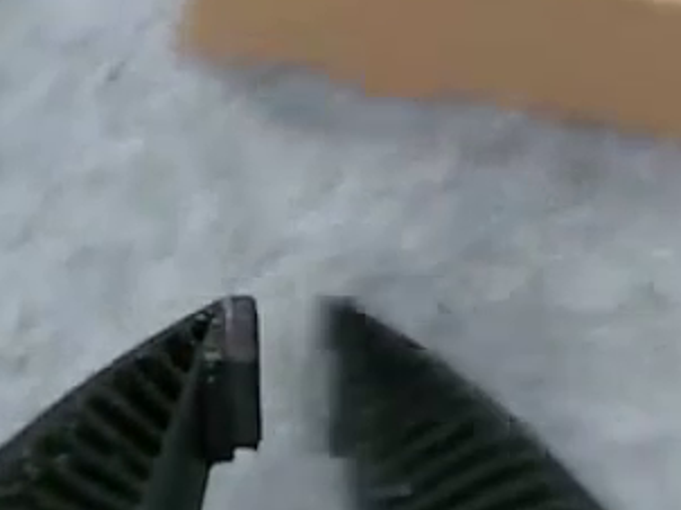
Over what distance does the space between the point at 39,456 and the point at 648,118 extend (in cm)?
22.5

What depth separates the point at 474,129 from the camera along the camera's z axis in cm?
27.8

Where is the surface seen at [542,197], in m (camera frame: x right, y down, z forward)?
(0.054, -0.016, 0.276)

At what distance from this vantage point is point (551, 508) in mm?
93

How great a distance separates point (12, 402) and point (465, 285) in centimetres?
11.1

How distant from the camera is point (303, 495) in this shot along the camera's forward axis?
0.23m

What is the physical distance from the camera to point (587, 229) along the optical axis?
10.85 inches

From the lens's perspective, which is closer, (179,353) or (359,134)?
(179,353)

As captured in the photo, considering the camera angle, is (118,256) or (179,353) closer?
(179,353)

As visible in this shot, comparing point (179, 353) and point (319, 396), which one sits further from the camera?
point (319, 396)

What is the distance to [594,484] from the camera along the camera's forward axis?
0.807 feet

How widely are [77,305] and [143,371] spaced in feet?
0.40

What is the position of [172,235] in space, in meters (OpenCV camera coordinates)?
(-0.040, -0.004, 0.241)

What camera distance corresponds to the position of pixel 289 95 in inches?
10.50

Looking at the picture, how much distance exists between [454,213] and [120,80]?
0.09 meters

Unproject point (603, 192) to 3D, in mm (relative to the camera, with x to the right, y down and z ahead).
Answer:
(72, -17, 282)

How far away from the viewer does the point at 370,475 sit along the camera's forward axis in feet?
0.33

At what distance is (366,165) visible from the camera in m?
0.27

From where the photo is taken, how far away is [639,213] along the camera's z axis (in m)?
0.28

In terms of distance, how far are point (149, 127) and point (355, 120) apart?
5.5 cm

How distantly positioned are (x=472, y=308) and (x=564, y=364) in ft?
0.09
